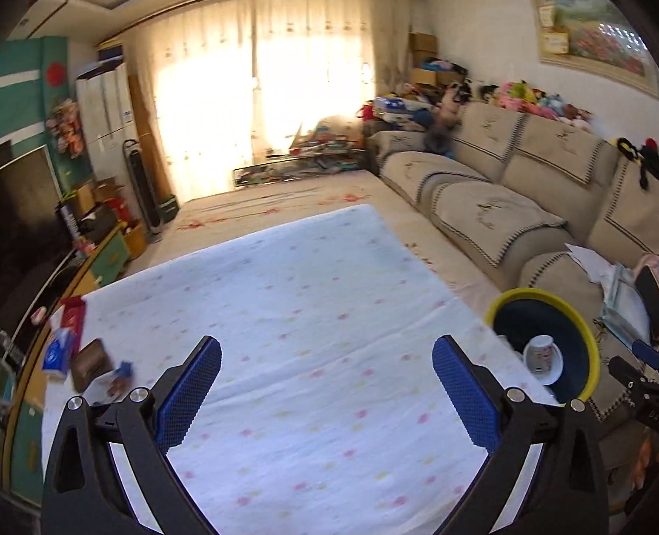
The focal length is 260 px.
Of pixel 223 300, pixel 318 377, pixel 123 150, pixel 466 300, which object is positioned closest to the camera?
pixel 318 377

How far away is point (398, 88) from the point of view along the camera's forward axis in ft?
7.444

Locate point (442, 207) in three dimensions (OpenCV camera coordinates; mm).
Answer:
(603, -319, 1274)

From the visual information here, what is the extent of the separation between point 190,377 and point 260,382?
0.549 feet

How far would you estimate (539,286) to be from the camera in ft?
2.297

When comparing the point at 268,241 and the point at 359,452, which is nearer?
the point at 359,452

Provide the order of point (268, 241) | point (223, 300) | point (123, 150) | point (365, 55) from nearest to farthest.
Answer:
point (223, 300) < point (268, 241) < point (123, 150) < point (365, 55)

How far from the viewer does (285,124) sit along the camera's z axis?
2362 mm

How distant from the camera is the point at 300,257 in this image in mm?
373

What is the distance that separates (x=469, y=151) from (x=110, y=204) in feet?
9.409

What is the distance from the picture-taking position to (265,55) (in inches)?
73.23

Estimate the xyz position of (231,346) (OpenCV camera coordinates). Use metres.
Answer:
(-0.108, 0.088, 0.266)

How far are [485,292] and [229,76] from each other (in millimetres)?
2718

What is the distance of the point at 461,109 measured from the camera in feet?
5.557

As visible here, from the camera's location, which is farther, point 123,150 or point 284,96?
point 284,96

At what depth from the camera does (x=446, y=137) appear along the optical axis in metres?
1.810

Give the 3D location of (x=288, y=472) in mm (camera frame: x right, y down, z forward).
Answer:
(-32, 165, 161)

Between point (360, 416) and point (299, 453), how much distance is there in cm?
6.3

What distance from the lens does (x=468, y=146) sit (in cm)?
163.4

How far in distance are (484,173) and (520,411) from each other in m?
1.938

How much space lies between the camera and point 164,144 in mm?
2100

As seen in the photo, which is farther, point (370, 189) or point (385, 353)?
point (370, 189)

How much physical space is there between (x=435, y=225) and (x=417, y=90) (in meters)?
1.700
